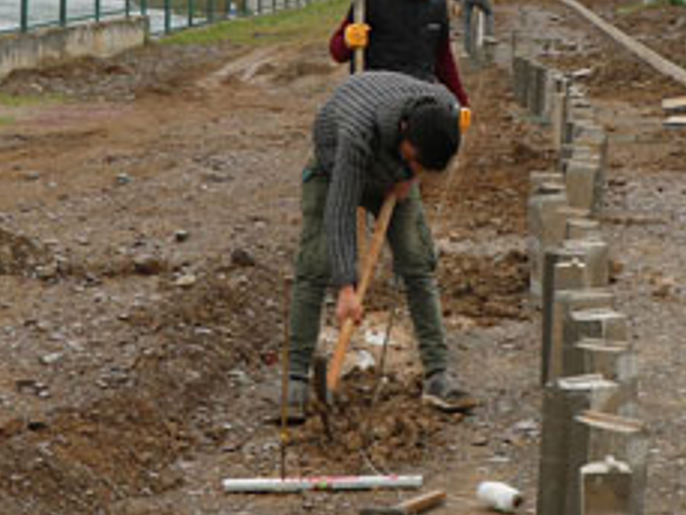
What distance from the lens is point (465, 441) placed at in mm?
8986

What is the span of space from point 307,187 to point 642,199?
8120 mm

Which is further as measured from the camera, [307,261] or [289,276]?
[289,276]

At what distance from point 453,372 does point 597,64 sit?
21.9 meters

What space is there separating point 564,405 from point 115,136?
1599 centimetres

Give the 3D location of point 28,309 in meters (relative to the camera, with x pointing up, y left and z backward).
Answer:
(-0.25, 1.53, -11.52)

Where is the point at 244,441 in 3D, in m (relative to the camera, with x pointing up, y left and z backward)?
(-0.70, 0.38, -8.99)

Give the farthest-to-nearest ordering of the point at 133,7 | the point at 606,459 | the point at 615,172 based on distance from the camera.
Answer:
the point at 133,7, the point at 615,172, the point at 606,459

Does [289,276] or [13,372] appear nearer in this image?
[13,372]

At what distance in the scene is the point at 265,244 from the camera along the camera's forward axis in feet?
46.9

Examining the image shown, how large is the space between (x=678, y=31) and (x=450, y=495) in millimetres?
35863

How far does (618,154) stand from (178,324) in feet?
31.9

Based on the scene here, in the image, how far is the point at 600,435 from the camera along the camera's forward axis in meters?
6.14

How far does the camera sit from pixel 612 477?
566 cm

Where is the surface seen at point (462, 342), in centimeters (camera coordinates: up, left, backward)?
(-40, -56, -1098)

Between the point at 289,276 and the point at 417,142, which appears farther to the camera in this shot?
the point at 289,276

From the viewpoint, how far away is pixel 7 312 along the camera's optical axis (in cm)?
1142

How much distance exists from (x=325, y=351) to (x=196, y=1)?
39920 mm

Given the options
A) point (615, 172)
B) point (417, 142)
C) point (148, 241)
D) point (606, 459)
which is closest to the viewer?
point (606, 459)

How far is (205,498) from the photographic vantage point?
26.5 ft

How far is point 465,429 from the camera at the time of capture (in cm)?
917

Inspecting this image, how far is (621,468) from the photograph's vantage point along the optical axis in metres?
5.69

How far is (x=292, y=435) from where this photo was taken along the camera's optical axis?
899 centimetres
